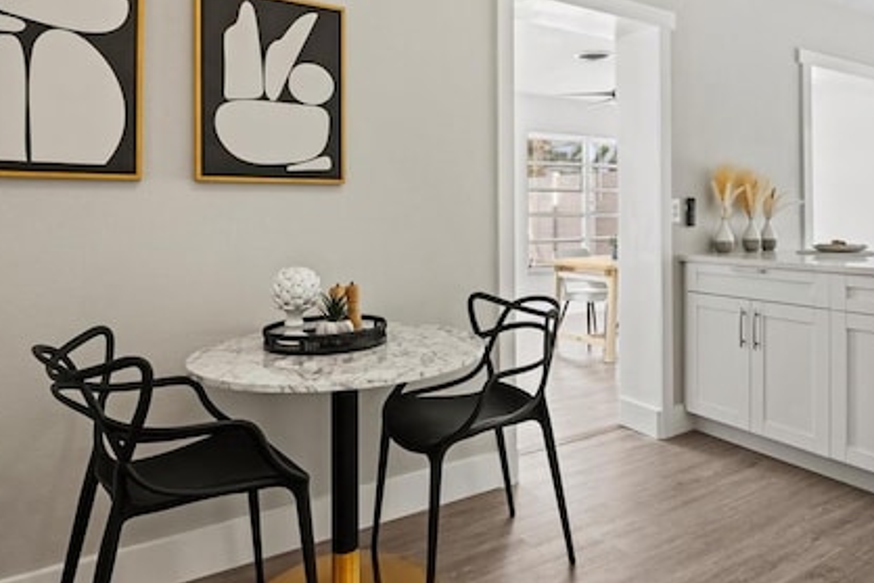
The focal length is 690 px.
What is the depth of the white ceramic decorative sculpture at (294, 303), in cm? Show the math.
Endpoints: (297, 266), (297, 333)
Real size ≈ 20.1 cm
Size in pixels = 333 - 266 = 67 px
Depth = focal length × real size / size in pixels = 690 × 20.1 / 67 = 207.0 cm
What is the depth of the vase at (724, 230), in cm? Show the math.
Endpoints: (723, 212), (723, 253)
Real size ≈ 23.0 cm
Size in pixels = 253 - 212 = 41 px
Depth = focal length × real size / size in pixels = 690 × 23.0 / 41 = 387.1 cm
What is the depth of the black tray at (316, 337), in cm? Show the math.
Endpoints: (261, 336), (387, 334)
Real size ≈ 35.8 cm
Size in pixels = √((387 - 261)² + (336 - 334)²) = 126 px
Depth = focal length × real size / size in pixels = 690 × 35.8 / 126 = 196.0 cm
